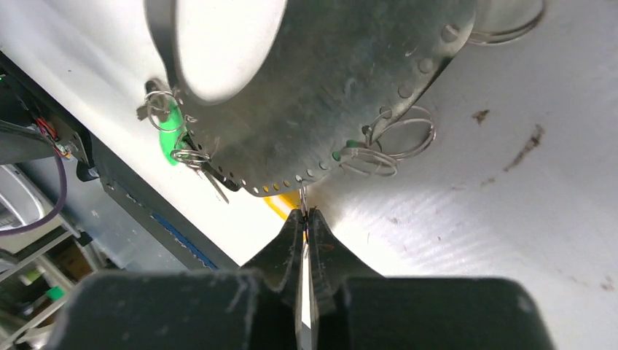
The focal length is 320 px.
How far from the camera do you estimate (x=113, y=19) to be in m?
0.17

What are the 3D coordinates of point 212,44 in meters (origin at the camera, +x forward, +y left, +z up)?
(0.138, 0.043, 0.059)

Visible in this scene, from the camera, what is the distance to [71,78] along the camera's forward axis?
0.25 m

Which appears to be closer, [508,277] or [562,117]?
[562,117]

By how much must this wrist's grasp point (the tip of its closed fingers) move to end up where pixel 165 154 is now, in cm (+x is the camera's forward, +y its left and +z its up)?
(6.2, 9.6, 3.3)

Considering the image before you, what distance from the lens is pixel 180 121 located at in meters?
0.19

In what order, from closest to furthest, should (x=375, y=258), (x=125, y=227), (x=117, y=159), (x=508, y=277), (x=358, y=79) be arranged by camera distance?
(x=358, y=79), (x=508, y=277), (x=375, y=258), (x=117, y=159), (x=125, y=227)

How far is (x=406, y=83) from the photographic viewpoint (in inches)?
3.71

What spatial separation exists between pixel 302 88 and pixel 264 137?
3.8cm

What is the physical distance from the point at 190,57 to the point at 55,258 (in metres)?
2.94

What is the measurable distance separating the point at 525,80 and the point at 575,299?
8.3 centimetres

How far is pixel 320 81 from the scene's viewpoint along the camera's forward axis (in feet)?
0.37

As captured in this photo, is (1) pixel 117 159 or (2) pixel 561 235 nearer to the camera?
(2) pixel 561 235

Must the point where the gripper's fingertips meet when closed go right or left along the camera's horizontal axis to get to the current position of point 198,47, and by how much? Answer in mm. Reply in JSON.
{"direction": "left", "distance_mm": 50}

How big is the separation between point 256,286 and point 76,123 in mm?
358

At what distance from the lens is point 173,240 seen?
34.4 cm

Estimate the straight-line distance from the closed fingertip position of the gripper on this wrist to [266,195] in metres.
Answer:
0.03

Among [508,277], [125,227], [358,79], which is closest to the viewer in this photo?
[358,79]

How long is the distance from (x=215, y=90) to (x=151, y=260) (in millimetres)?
408

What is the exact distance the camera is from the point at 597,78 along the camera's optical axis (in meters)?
0.07

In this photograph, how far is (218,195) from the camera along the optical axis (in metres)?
0.22

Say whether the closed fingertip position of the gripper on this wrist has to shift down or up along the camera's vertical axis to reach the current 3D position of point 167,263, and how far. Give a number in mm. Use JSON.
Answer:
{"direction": "down", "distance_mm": 100}

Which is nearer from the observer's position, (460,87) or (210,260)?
(460,87)

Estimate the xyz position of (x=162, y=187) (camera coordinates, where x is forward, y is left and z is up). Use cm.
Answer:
(27.2, 12.7, -0.8)

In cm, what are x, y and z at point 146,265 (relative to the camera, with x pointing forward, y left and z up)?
(52.3, 27.4, -14.7)

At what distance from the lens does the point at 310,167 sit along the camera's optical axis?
0.459 feet

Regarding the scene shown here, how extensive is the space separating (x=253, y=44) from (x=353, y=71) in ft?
0.16
